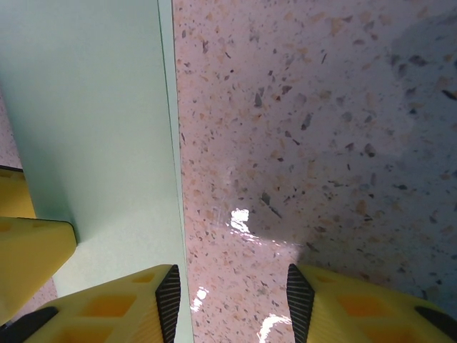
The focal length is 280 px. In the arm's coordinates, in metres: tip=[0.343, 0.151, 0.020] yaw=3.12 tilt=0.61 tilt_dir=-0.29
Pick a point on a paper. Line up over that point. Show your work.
Paper: pixel (85, 107)
Where the gripper would land: (253, 258)
Error right in the picture ≈ -0.081 m
Error up in the picture ≈ 0.053 m
Picture right, in the arm's axes = (cos(yaw), sin(yaw)) = (cos(3.12), sin(3.12)) = (-1.000, 0.022)
Picture up, in the arm's axes = (-sin(yaw), cos(yaw)) = (-0.022, -1.000)
Move = error right * picture right + error up * picture up = -0.081 * (-1.000, 0.022) + 0.053 * (-0.022, -1.000) = (0.080, -0.055) m
Goal = tip + move = (0.343, 0.151) + (0.080, -0.055) = (0.423, 0.096) m
Length of the move = sqrt(0.080^2 + (-0.055)^2) = 0.097 m
Lined up already (within 0.02 m)? 0.097 >= 0.02, so no
